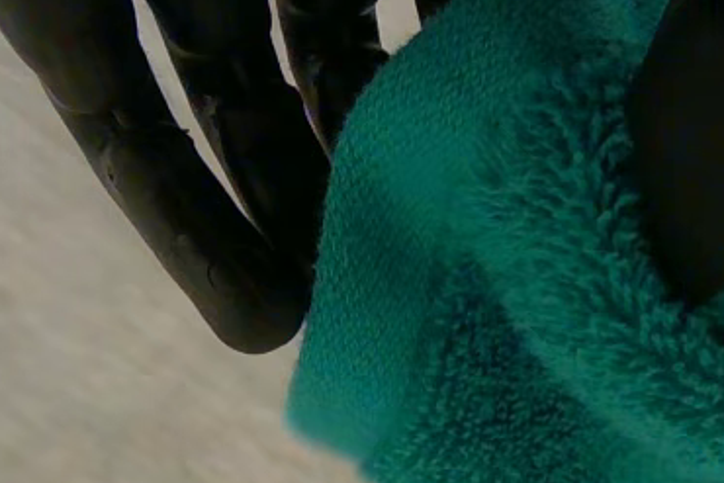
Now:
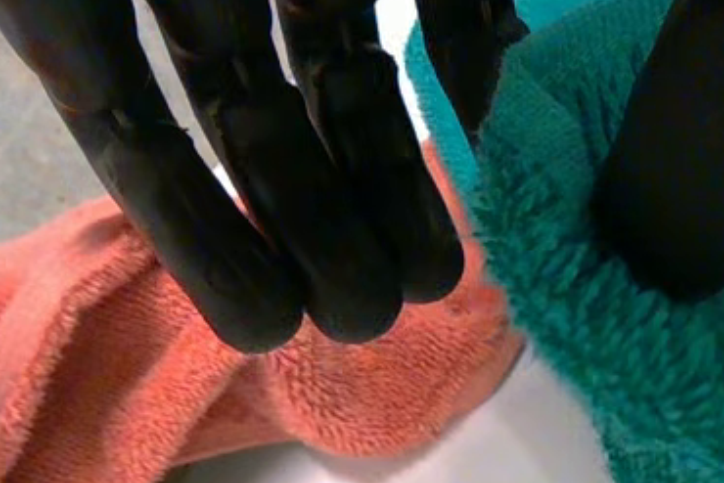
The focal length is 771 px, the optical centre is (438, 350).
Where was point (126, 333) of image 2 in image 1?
out of view
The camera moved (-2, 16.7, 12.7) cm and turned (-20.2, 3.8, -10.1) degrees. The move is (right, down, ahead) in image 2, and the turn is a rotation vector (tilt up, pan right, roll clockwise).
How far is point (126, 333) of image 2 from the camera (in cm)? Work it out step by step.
In image 1: out of view, so can't triangulate
Depth ~ 20.2 cm
